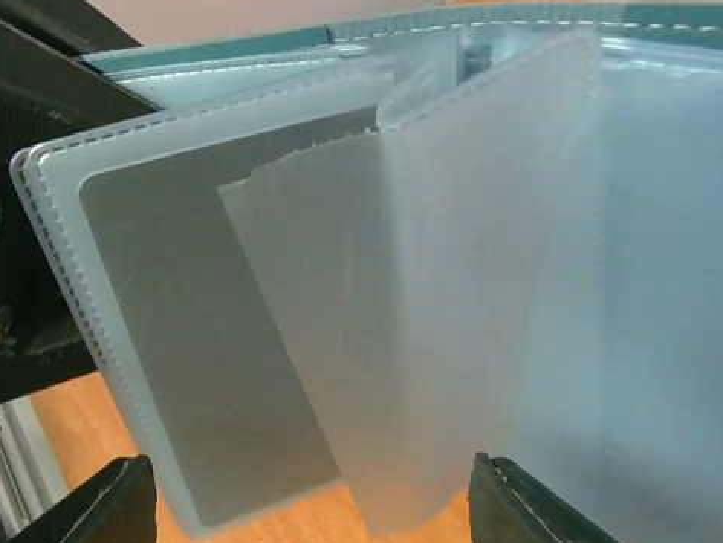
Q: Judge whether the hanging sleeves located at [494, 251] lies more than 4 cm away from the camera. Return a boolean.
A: true
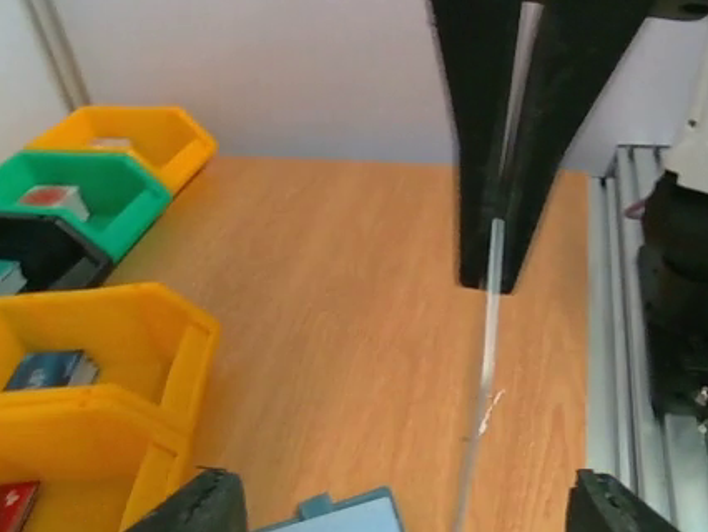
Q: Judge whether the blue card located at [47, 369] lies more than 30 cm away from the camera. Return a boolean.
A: true
